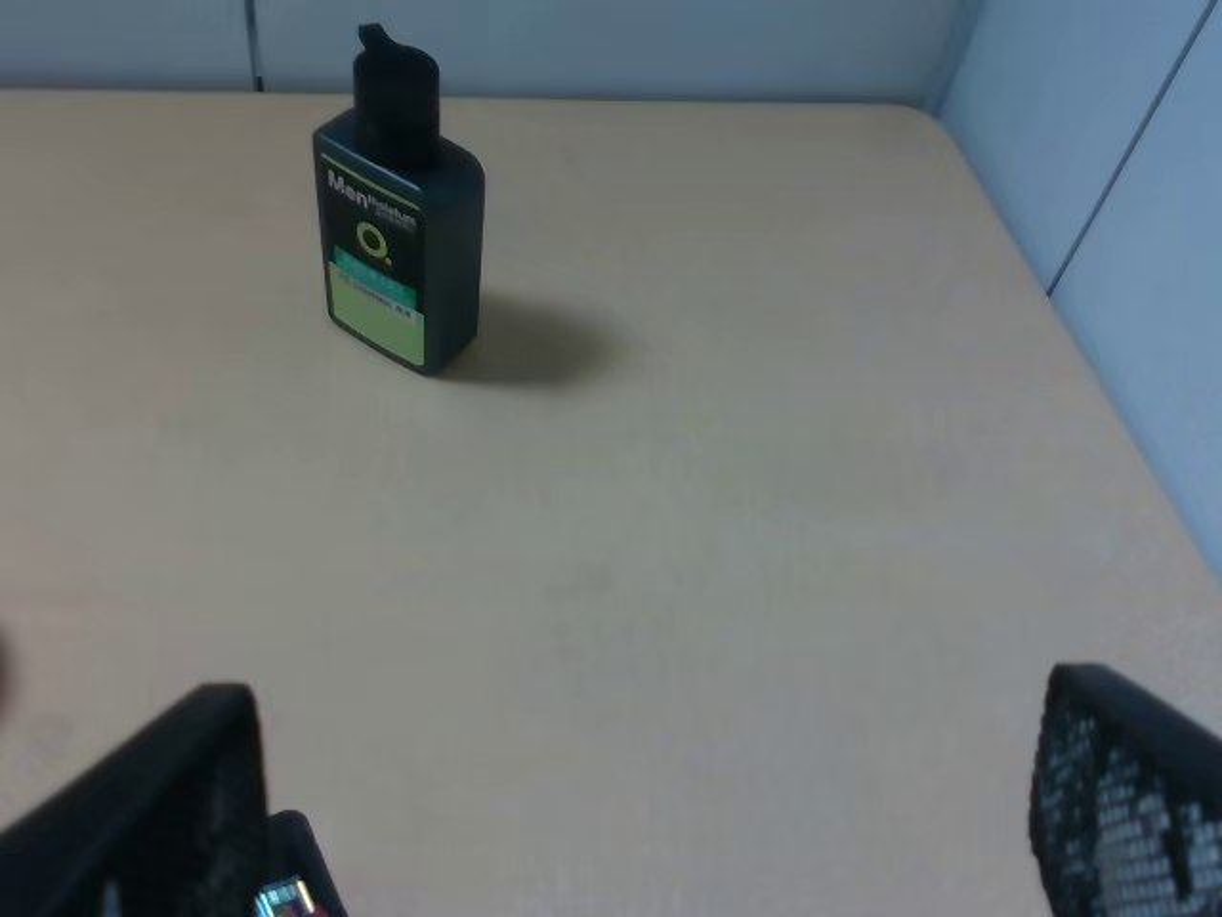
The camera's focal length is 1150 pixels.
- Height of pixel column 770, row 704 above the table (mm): 0
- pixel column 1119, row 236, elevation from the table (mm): 46
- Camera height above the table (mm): 374
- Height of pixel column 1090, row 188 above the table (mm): 47
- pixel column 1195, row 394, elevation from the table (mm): 33
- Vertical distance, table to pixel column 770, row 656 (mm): 0
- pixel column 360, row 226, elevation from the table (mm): 74
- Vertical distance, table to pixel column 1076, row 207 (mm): 34
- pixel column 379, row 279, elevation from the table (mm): 50
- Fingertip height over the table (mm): 264
